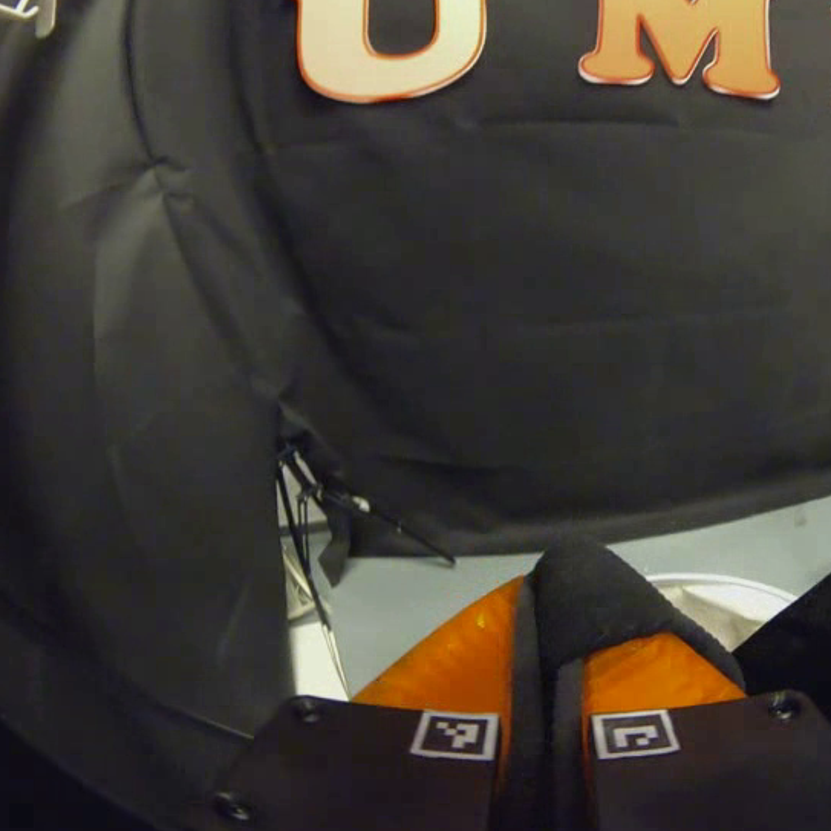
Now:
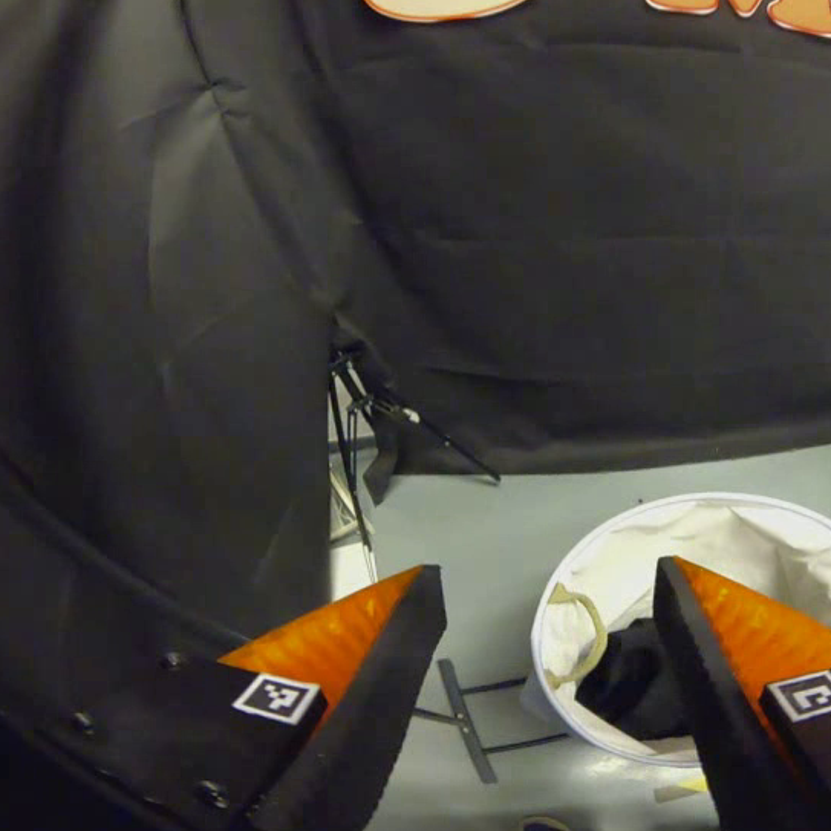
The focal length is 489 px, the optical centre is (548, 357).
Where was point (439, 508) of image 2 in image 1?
[396, 590]
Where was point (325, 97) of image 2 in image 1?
[265, 181]
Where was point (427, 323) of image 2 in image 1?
[372, 410]
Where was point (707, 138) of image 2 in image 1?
[643, 217]
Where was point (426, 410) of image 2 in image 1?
[375, 498]
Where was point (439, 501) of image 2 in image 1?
[396, 582]
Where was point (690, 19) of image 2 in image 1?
[625, 90]
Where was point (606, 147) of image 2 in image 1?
[542, 231]
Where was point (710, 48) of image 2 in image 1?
[645, 121]
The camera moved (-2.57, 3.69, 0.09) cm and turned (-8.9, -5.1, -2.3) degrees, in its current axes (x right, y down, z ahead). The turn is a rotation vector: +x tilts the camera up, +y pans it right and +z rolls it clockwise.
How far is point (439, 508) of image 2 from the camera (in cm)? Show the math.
In image 1: (396, 590)
Lens distortion: too large to triangulate
Estimated depth: about 107.7 cm
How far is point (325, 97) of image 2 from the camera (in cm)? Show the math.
In image 1: (265, 181)
Lens distortion: too large to triangulate
Estimated depth: about 62.4 cm
